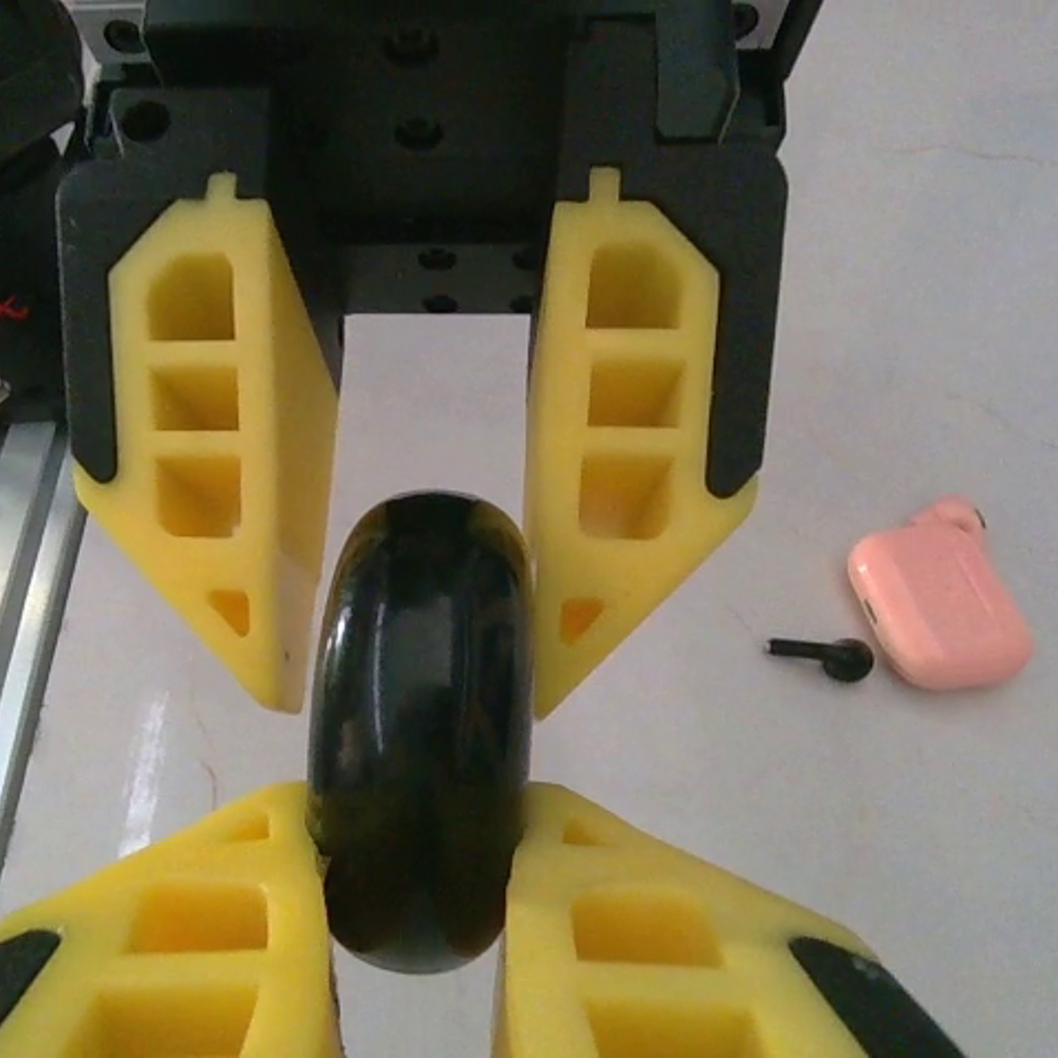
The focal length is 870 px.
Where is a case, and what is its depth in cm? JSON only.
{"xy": [935, 612], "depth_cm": 28.3}
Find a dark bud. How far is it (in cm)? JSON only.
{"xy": [822, 654], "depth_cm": 28.8}
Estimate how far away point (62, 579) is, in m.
0.338
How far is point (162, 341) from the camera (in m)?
0.106
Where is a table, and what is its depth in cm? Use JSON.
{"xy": [944, 288], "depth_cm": 39.8}
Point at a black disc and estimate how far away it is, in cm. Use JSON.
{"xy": [420, 639], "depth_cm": 7.3}
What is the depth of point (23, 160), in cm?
36.3
